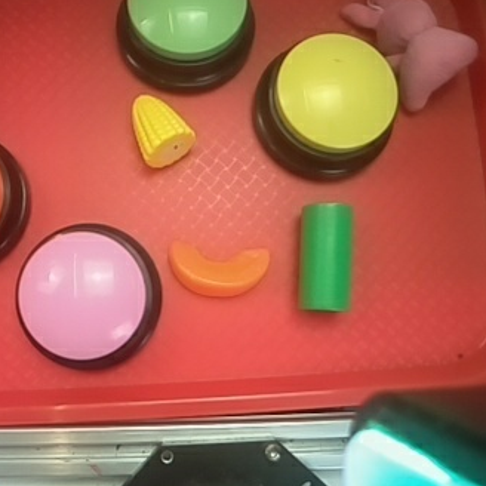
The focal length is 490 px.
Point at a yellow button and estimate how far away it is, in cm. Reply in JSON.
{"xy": [337, 88], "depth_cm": 27.1}
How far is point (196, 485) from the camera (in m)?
0.267
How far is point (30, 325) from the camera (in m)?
0.268
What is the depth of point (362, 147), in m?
0.276
